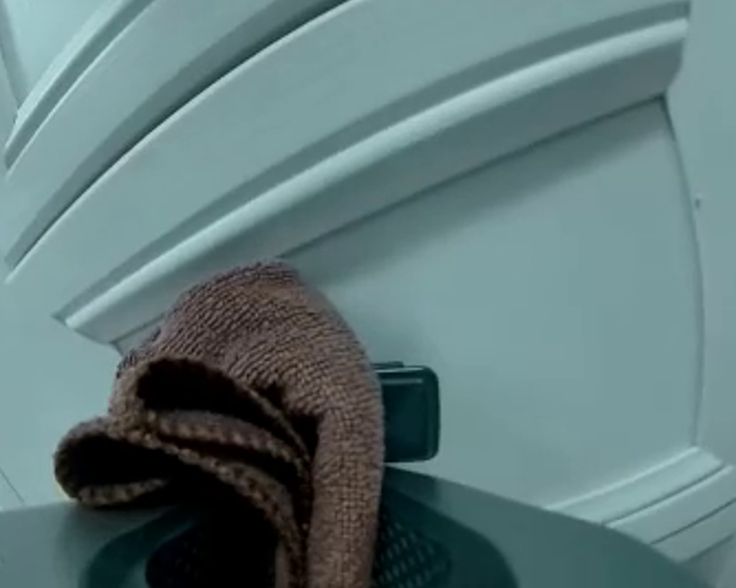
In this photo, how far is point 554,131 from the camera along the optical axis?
0.07m

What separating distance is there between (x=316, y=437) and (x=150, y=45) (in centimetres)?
11.8

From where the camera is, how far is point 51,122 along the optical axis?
0.255 feet

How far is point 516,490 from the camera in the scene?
4.48 inches

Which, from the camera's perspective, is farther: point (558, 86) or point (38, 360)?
point (38, 360)

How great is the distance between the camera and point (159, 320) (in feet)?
0.33

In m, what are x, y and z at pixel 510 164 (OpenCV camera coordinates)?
(0.037, -0.033, 0.080)

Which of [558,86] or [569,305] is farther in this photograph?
[569,305]

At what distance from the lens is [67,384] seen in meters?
0.12

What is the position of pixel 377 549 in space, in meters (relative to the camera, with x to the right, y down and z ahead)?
(0.004, 0.066, 0.075)

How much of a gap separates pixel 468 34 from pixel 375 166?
0.128 feet

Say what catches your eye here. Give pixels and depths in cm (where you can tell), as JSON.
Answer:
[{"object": "cloth", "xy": [252, 417], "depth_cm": 7.4}, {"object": "black knob", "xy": [408, 412]}]

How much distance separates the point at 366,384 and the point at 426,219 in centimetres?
4.5

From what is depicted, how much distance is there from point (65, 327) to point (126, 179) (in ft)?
0.24

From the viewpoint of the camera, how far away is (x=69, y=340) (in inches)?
4.13

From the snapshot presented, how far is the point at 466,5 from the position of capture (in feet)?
0.21

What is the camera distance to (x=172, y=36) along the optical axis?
6.9cm
